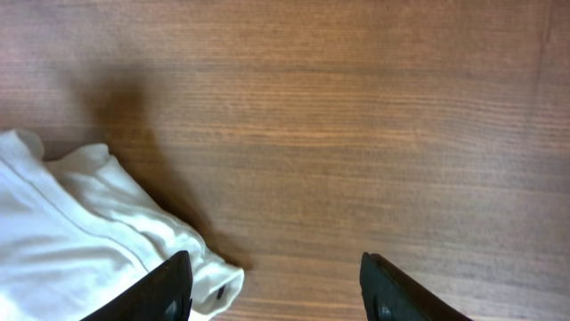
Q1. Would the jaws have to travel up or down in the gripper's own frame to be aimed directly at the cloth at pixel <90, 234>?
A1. down

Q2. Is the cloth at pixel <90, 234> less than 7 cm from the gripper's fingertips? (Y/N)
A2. N

